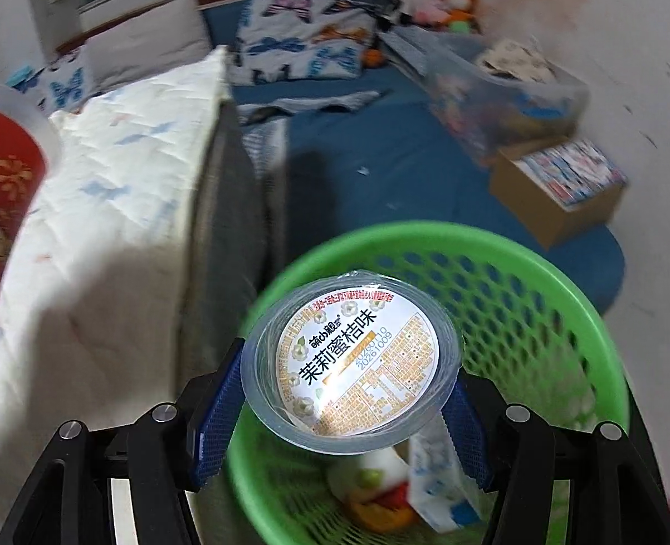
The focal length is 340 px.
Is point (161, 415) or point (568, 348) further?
point (568, 348)

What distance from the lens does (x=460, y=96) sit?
0.720 m

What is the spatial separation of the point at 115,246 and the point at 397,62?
1.374m

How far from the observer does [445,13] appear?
3.132 feet

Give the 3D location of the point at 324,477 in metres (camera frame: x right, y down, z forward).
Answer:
(-0.011, 0.207, 0.302)

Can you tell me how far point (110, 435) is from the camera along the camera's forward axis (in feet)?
0.232

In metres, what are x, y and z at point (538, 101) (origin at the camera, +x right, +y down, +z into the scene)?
(0.440, -0.365, 0.578)

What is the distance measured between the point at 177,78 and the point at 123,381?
0.489m

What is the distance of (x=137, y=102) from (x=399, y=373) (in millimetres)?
534

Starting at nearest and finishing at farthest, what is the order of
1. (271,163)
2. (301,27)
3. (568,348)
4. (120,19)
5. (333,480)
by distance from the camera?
(568,348) → (333,480) → (271,163) → (301,27) → (120,19)

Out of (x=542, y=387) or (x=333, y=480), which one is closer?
(x=542, y=387)

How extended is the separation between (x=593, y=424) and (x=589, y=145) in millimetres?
750

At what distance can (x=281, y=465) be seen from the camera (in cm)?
21.0

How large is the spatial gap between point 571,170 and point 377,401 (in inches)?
29.95

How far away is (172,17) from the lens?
105.2 centimetres

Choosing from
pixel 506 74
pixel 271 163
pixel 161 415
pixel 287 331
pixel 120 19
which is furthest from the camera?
pixel 120 19

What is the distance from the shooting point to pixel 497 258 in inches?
10.00

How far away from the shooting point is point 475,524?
0.708ft

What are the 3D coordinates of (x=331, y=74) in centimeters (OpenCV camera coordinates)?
(-1.5, -76.1, 117.1)

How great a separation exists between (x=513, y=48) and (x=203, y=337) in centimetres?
88.6

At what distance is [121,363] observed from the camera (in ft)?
0.550

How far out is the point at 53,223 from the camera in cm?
25.5

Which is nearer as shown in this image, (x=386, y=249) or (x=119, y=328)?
(x=119, y=328)
